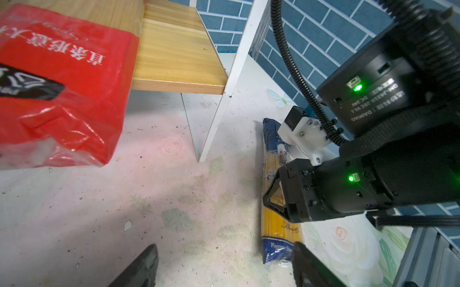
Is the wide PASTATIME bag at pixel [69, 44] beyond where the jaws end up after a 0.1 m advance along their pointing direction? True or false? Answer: false
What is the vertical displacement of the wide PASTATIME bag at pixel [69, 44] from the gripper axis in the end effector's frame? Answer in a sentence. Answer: The tool-frame vertical offset from the gripper line to the wide PASTATIME bag at pixel [69, 44] comes out to 0.100 m up.
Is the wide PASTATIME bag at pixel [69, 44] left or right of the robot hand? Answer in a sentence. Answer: For alignment with the wide PASTATIME bag at pixel [69, 44], the direction of travel is left.
